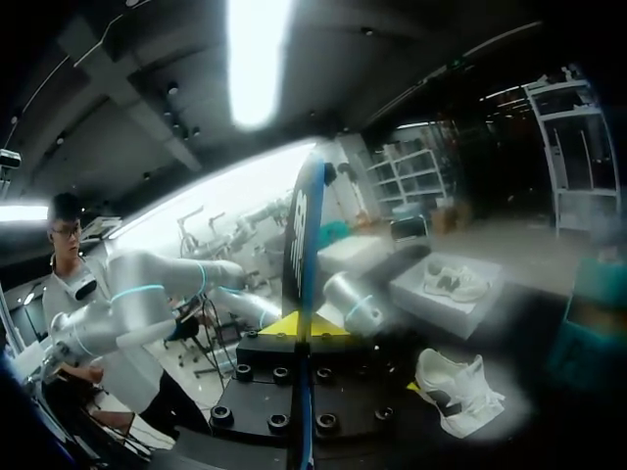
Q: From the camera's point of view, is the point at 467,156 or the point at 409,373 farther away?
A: the point at 467,156
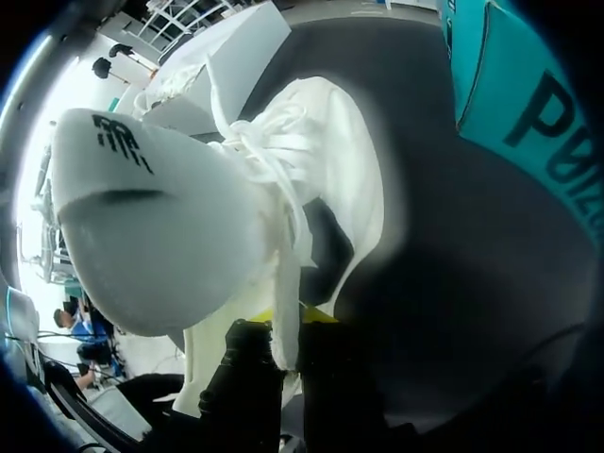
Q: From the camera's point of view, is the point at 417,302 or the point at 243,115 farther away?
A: the point at 243,115
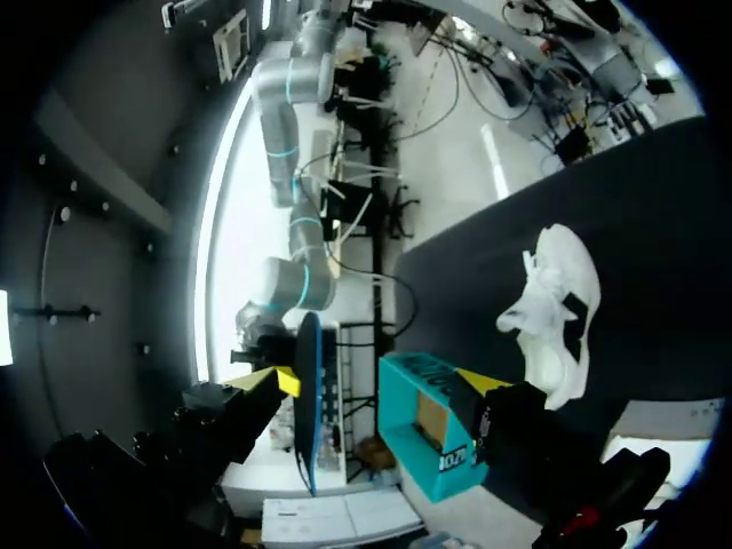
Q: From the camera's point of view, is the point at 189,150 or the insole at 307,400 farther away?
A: the point at 189,150
